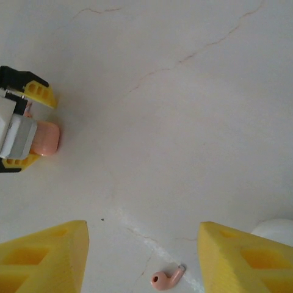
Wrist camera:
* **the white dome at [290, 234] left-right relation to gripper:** right
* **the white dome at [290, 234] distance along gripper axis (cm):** 4.8
